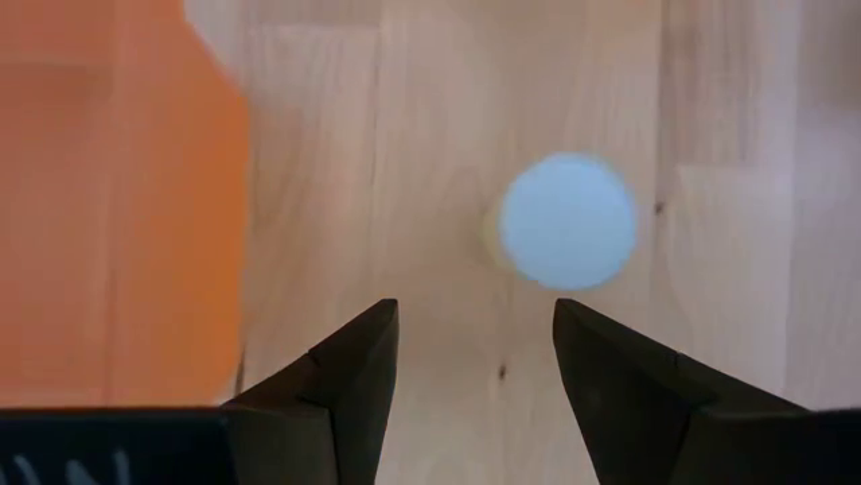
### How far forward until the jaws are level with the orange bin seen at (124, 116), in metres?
0.055 metres

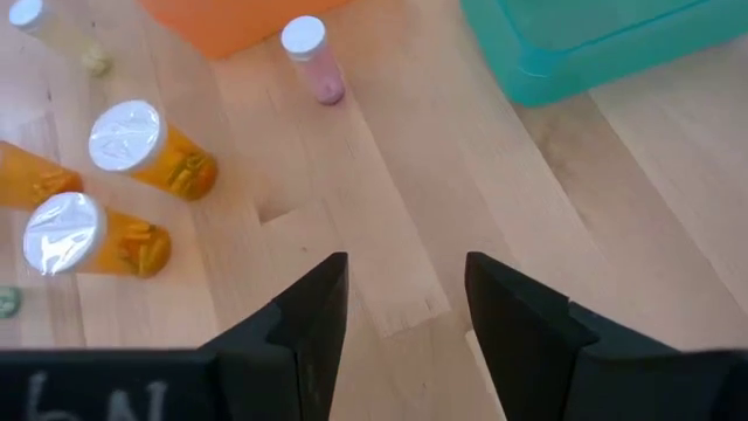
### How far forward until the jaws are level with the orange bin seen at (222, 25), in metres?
0.205 metres

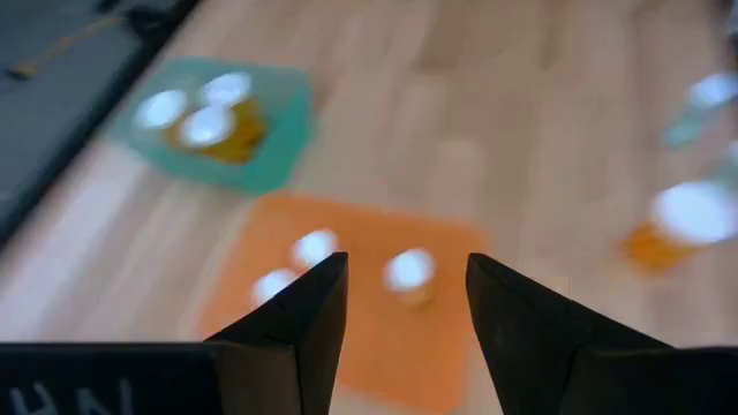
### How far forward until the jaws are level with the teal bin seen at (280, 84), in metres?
0.327 metres

